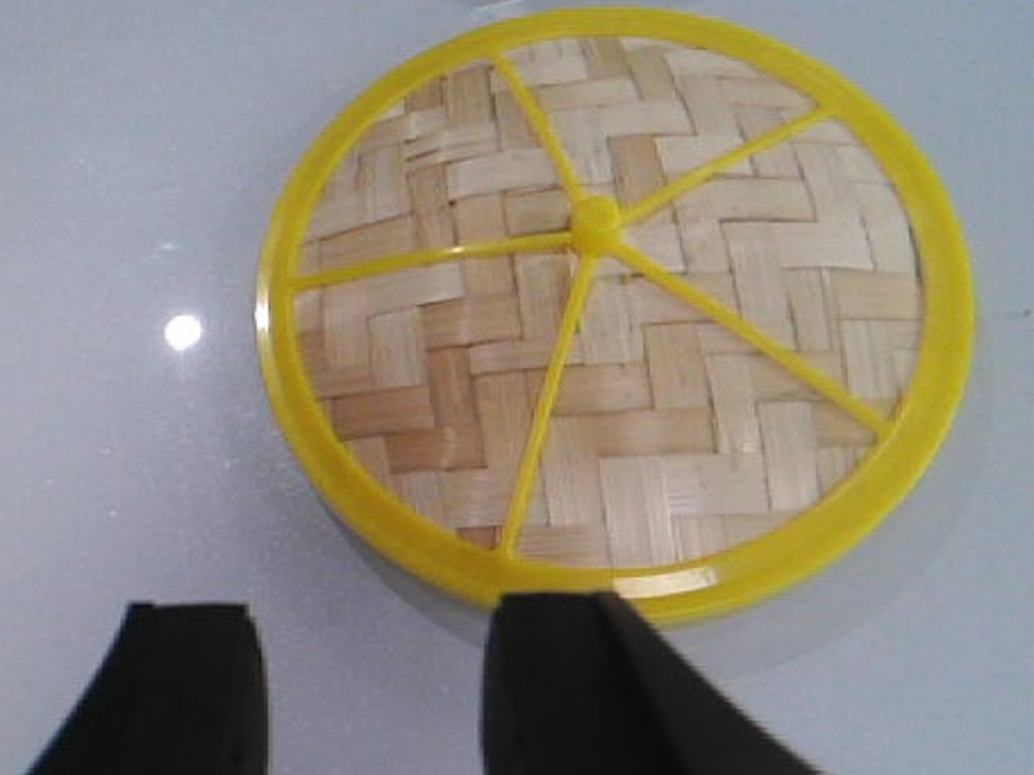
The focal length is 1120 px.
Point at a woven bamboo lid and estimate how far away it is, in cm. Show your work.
Pixel: (616, 303)
Edges: (259, 283), (968, 338)
Apparent size = √((968 − 259)² + (338 − 283)²) = 711 px
Actual size ≈ 21.6 cm
Depth = focal length × actual size ÷ apparent size = 1120 × 21.6 ÷ 711 = 34.0 cm
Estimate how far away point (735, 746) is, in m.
0.079
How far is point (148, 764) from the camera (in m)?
0.078
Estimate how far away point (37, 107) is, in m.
0.445
